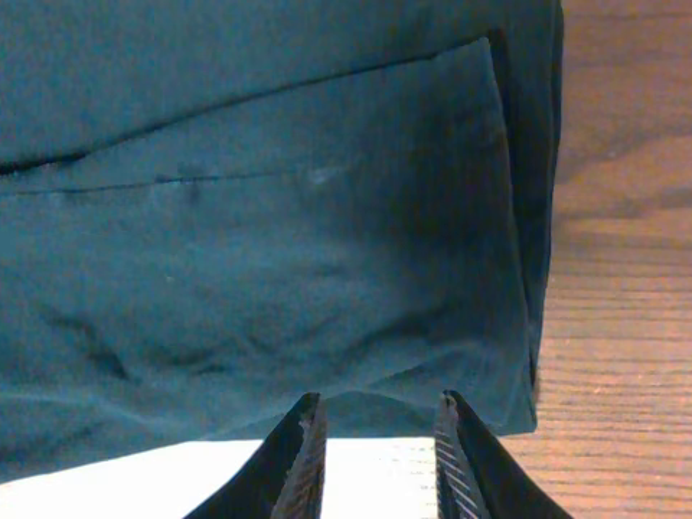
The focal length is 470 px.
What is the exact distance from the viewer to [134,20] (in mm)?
163

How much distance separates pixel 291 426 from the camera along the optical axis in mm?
76

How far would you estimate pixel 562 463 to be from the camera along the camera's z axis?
16.5cm

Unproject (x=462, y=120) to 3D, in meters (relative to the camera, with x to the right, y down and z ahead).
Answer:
(0.039, -0.047, 0.155)

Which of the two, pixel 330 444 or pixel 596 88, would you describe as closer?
pixel 596 88

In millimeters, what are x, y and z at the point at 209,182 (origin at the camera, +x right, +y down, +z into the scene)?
(-47, -27, 166)

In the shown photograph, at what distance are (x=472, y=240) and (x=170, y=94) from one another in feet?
0.38

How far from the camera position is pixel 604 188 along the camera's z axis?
154mm

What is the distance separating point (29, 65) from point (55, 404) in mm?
121

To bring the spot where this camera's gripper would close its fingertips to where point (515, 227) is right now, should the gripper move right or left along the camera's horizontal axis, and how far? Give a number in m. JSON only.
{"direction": "right", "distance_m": 0.052}

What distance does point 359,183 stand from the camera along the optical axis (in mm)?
161

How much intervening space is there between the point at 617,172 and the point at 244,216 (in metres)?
0.13

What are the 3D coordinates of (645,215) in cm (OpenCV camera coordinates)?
(10.3, -1.5, 15.3)

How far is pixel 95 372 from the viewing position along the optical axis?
0.577 feet

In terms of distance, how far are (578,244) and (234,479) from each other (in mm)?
138

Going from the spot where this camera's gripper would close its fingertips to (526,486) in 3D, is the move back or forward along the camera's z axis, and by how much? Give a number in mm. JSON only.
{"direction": "back", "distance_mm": 36}

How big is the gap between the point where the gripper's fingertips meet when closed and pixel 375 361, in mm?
73

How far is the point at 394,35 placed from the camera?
0.15 m

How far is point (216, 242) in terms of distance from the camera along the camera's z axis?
168 millimetres

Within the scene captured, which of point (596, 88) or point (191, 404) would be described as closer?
point (596, 88)

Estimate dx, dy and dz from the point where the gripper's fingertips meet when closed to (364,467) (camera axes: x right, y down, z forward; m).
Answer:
(0.000, 0.042, 0.077)

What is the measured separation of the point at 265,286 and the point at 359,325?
0.04 metres

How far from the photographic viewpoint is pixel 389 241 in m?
0.16

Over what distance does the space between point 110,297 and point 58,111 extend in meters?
0.07
